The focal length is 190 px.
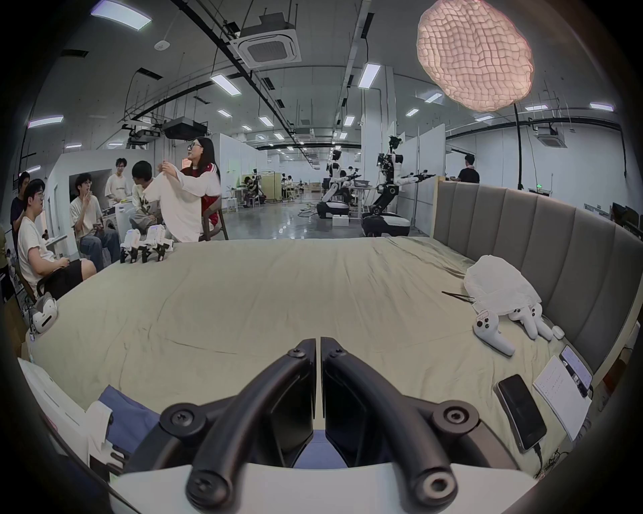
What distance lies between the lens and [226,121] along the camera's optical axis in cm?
569.3

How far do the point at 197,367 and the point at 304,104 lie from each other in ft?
27.544

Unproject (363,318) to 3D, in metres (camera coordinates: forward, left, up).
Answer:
(0.420, -0.097, -0.140)

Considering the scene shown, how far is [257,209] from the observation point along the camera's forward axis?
18.992ft

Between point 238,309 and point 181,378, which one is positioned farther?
point 238,309

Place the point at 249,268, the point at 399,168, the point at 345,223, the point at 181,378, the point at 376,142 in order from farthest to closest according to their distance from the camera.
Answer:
the point at 376,142, the point at 345,223, the point at 399,168, the point at 249,268, the point at 181,378

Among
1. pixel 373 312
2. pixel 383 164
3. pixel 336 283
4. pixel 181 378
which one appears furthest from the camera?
pixel 383 164

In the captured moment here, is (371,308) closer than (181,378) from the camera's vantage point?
No

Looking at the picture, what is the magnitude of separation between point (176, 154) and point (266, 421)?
347.88 inches

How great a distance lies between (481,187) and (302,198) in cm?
679.8

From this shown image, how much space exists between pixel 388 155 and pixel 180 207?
249.8 cm

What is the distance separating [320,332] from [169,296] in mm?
479

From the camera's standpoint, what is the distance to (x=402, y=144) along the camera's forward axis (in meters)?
3.467

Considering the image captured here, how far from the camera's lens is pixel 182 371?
0.806 feet

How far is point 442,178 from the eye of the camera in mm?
910

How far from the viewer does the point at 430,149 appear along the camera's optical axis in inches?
93.02

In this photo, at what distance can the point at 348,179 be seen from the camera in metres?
3.889

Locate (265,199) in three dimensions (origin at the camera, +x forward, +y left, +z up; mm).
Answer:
(6836, 2135, 2205)

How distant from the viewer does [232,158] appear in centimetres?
590.6

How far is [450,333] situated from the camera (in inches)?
13.54

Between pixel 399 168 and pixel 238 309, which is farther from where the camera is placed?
pixel 399 168

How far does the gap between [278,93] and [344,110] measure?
2.578 metres

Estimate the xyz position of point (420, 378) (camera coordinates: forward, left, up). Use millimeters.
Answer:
(255, -169, -208)
